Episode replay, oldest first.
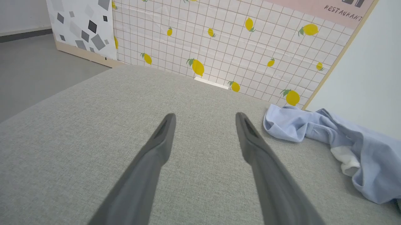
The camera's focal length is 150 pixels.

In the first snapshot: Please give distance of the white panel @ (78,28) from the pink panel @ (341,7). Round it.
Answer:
around 146 centimetres
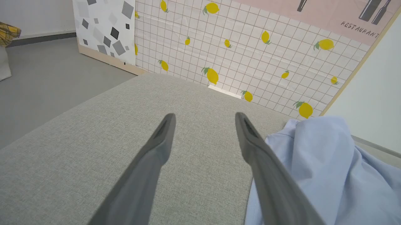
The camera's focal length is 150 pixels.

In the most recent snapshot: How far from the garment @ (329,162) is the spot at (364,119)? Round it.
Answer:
around 119 centimetres
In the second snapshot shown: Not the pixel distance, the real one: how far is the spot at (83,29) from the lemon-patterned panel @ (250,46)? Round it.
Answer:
around 117 centimetres
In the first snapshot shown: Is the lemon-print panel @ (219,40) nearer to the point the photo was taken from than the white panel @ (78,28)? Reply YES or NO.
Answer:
YES
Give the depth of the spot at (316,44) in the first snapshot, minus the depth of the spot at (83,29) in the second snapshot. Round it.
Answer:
-35 centimetres
